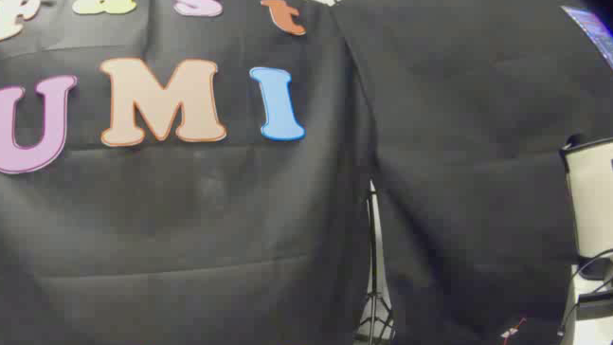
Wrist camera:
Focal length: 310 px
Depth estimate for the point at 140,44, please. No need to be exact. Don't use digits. Thirty-two inches
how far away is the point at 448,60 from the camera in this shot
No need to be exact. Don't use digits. Forty-three inches
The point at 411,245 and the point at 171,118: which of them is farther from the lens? The point at 411,245
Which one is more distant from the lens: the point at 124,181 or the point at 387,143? The point at 387,143
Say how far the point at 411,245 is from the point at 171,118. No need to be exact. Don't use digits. Thirty-seven inches
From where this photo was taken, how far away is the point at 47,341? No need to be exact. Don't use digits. Sixteen inches
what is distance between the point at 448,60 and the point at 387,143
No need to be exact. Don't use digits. Twenty-one inches
